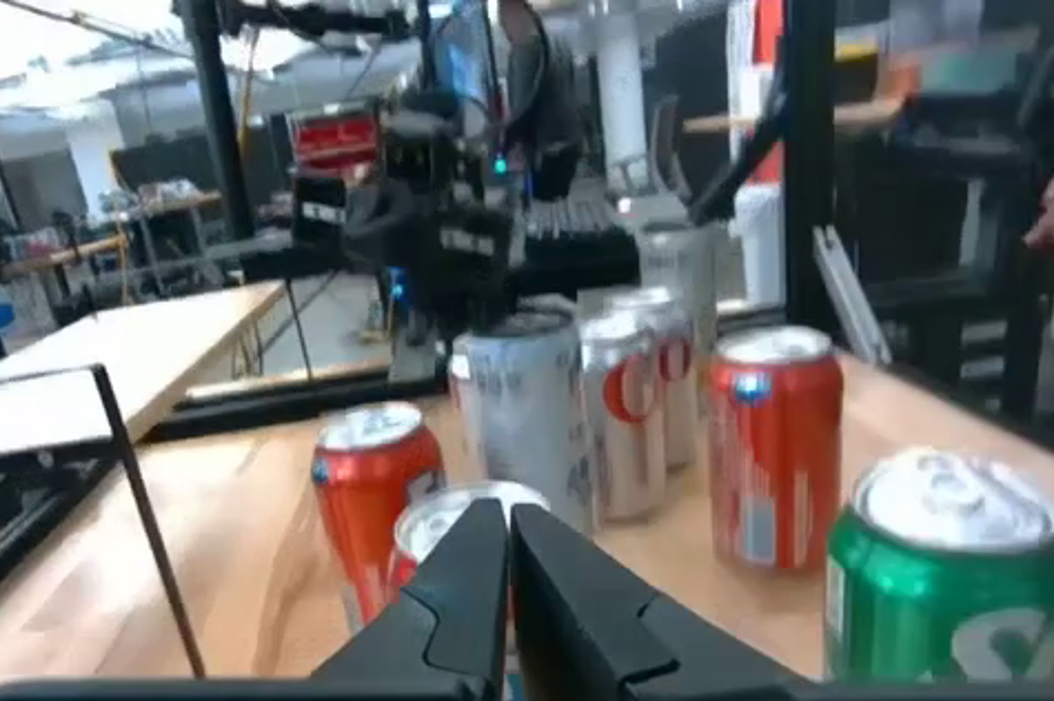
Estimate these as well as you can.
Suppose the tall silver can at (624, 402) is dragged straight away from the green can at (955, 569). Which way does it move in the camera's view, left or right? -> left
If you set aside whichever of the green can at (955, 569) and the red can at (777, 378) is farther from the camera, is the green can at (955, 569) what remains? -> yes
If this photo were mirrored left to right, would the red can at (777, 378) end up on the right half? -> no
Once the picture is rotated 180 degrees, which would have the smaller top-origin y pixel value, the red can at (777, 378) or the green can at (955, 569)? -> the green can
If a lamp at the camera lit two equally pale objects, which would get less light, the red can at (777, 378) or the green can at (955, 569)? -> the red can
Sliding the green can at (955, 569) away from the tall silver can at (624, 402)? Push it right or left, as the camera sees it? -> right
